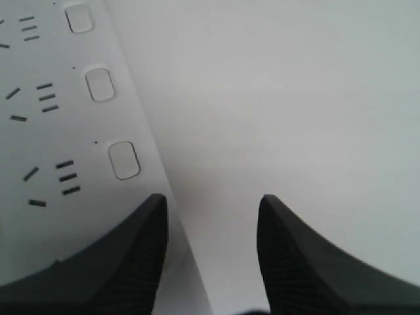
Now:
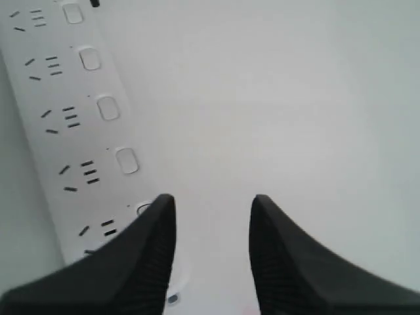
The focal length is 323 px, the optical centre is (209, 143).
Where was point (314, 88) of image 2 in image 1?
[395, 58]
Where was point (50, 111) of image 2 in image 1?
[19, 89]
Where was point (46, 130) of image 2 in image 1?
[11, 117]
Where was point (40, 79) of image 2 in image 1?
[10, 46]
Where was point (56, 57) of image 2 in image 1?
[34, 15]
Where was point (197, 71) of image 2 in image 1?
[230, 38]
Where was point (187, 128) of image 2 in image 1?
[214, 114]
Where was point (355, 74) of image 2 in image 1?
out of view
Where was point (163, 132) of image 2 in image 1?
[181, 120]
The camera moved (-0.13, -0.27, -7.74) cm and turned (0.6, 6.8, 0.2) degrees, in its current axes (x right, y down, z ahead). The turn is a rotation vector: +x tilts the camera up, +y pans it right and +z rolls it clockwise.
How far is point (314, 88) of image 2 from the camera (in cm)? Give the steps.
In image 1: (395, 58)
Lens distortion: small
Corrected for the turn = (395, 58) rotated by (-0.6, -6.8, -0.2) degrees = (346, 66)
Shift in x = 346 - 314 = 32 px
Pixels from centre = 346 - 209 = 137 px
Depth = (focal length · move right - pixels from centre · move ahead) / shift = (323 · (-0.13) - 137 · (-7.74)) / 32 = (-41.99 - (-1060.38)) / 32 = 1018.39 / 32 = 31.8 cm
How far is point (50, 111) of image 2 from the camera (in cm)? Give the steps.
In image 1: (19, 89)
Lens distortion: small
Corrected for the turn = (19, 89) rotated by (-0.6, -6.8, -0.2) degrees = (-37, 89)
Shift in x = -37 - 50 = -87 px
Pixels from centre = -37 - 209 = -246 px
Depth = (focal length · move right - pixels from centre · move ahead) / shift = (323 · (-0.13) - (-246) · (-7.74)) / (-87) = (-41.99 - 1904.04) / (-87) = -1946.03 / (-87) = 22.4 cm
